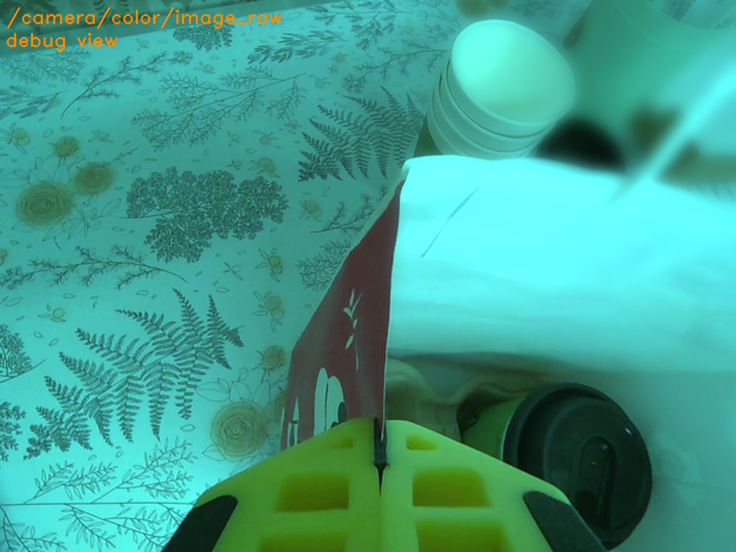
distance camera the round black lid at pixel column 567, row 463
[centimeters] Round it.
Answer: Around 23 centimetres.
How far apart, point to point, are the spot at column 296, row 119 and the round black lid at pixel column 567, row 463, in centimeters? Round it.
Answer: Around 37 centimetres.
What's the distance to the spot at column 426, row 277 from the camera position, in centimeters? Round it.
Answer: Around 17 centimetres.
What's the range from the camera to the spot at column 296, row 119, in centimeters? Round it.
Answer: Around 44 centimetres.
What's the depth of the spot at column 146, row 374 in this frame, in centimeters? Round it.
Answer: Around 34 centimetres.
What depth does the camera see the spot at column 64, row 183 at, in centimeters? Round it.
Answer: Around 37 centimetres.
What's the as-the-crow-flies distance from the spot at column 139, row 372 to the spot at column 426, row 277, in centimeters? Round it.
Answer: Around 26 centimetres.
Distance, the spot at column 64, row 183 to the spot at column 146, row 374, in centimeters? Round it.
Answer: Around 18 centimetres.
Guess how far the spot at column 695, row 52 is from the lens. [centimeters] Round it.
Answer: Around 38 centimetres.
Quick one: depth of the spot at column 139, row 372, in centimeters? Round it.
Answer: Around 34 centimetres.
